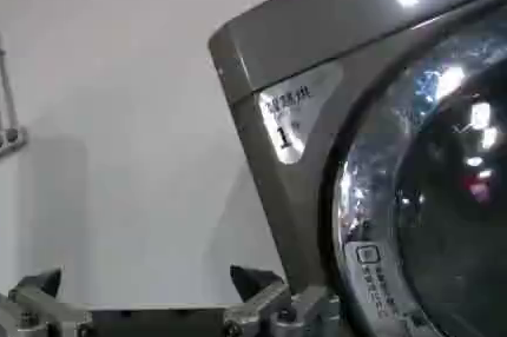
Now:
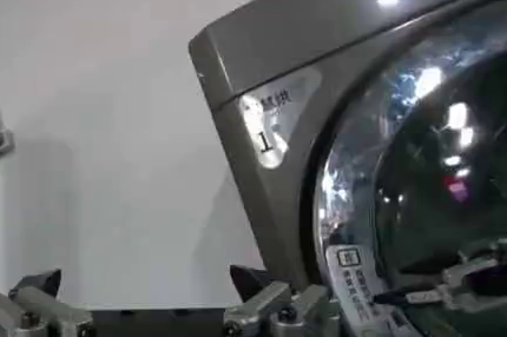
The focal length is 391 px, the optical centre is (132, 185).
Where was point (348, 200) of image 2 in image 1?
[368, 199]
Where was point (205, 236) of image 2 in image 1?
[218, 234]
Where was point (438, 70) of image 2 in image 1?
[463, 67]
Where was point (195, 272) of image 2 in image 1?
[206, 271]
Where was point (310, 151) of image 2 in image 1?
[330, 148]
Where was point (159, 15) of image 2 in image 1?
[175, 13]
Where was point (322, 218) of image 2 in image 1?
[341, 215]
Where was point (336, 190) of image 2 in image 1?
[356, 188]
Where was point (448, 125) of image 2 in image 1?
[471, 125]
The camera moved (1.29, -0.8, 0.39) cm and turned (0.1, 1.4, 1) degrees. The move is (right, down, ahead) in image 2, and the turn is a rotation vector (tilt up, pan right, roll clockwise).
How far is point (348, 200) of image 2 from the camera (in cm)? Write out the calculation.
Match in image 1: (368, 199)
Lens distortion: small
Corrected for the turn = (368, 199) rotated by (-0.1, -1.4, -1) degrees = (355, 195)
Parallax in x = 355 - 348 = 7 px, too small to triangulate
Estimated depth: about 50.8 cm
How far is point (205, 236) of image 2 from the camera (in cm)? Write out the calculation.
Match in image 1: (218, 234)
Lens distortion: small
Corrected for the turn = (218, 234) rotated by (-0.1, -1.4, -1) degrees = (209, 233)
Parallax in x = 209 - 205 = 4 px, too small to triangulate
Estimated depth: about 134.4 cm
